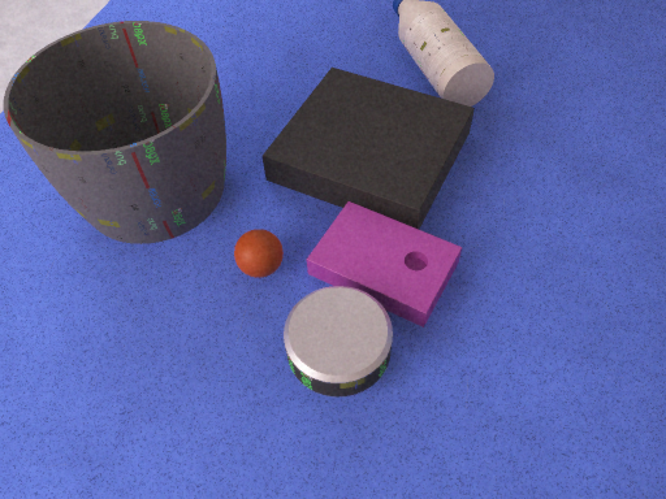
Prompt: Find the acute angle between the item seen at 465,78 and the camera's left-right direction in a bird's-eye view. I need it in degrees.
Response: 71

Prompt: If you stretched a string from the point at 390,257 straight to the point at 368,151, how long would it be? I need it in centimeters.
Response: 12

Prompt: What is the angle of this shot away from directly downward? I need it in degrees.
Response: 36

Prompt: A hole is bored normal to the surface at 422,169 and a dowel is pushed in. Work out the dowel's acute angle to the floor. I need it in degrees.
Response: 90

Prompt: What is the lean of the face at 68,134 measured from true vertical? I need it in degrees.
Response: 8

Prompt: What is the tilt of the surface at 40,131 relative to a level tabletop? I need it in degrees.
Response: 85

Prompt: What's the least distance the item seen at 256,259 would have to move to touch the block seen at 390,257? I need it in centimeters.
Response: 2

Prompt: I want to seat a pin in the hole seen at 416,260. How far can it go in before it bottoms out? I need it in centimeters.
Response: 1

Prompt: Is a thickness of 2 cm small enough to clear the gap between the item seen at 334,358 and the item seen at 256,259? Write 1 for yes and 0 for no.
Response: 1

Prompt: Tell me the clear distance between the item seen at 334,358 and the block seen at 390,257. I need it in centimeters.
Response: 1

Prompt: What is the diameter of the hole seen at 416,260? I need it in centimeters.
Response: 2

